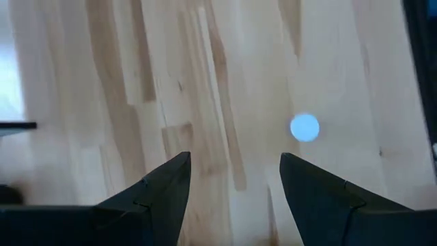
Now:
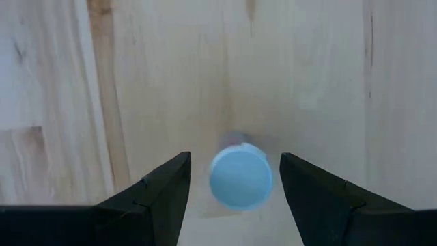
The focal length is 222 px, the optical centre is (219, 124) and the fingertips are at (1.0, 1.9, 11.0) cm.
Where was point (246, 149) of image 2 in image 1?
[308, 119]
